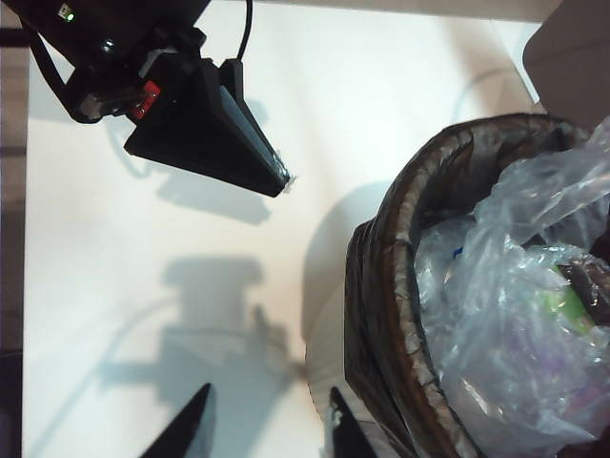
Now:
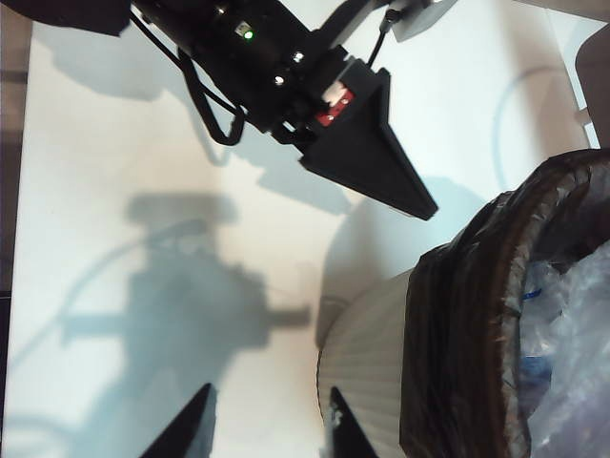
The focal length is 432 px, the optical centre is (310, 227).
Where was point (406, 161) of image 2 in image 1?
moved
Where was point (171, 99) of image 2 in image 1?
hidden
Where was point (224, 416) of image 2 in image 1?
[222, 411]
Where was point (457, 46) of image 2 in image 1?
[409, 63]
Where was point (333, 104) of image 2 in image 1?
moved
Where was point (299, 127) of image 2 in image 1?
moved
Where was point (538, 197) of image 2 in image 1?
[425, 157]
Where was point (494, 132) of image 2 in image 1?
hidden
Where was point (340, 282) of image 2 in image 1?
[321, 282]
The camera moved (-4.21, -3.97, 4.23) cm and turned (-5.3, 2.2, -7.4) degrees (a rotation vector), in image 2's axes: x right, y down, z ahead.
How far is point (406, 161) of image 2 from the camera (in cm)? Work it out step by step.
In image 1: it moved, so can't triangulate
Depth by eye ≈ 23.2 cm
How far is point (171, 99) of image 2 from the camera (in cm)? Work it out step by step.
In image 1: hidden, so can't triangulate
Depth by eye ≈ 42.9 cm
